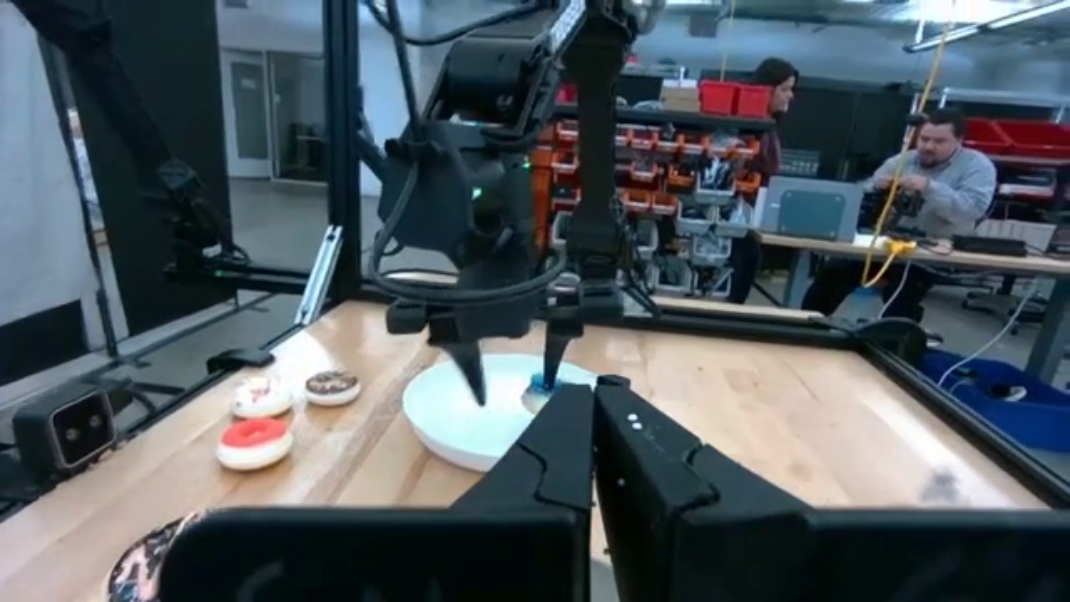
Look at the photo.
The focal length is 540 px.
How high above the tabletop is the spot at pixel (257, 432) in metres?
0.018 meters.
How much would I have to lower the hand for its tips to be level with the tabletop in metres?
0.207 meters.
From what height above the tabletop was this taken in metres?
0.259 meters.
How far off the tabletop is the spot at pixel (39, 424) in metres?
0.045 meters.
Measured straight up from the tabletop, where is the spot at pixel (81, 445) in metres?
0.020 meters.
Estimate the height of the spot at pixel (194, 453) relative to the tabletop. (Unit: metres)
0.000 meters.
